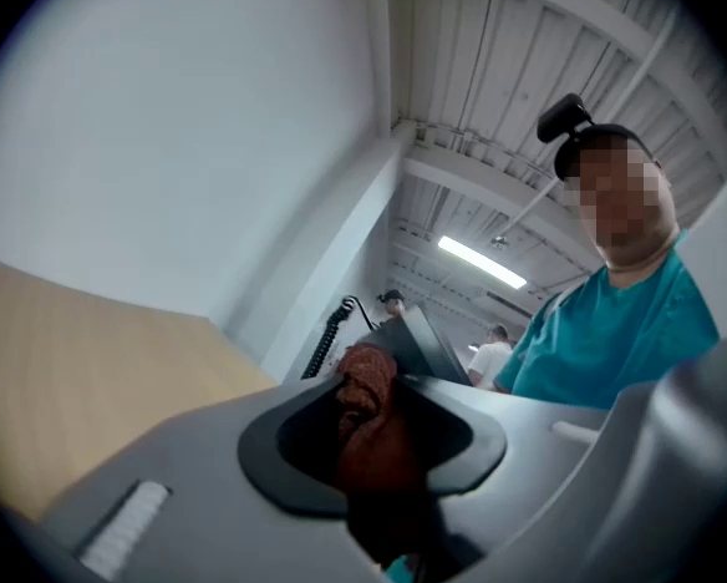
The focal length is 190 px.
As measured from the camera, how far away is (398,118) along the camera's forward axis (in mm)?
1308

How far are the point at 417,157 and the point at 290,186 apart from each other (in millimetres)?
1224

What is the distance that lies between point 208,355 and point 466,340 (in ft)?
14.998

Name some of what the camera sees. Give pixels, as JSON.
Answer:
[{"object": "cloth", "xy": [365, 398]}, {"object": "phone", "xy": [417, 341]}]

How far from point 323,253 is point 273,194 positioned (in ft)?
1.400

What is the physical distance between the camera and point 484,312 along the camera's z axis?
382.5cm

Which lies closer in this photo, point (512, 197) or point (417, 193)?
point (512, 197)

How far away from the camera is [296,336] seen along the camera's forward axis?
1261mm

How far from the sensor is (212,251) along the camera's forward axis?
654 millimetres

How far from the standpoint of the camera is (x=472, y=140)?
3.873 feet

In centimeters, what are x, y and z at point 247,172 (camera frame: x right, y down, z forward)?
(-47.7, -48.4, 61.6)

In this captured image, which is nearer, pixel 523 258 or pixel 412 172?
pixel 412 172

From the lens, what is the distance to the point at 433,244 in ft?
10.271

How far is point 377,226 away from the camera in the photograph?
257.1cm

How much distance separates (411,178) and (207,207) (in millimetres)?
2150

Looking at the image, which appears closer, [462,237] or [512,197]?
[512,197]

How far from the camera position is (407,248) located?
3.439 metres

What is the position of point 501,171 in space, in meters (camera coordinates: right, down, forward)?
(1.267, -1.093, 1.315)
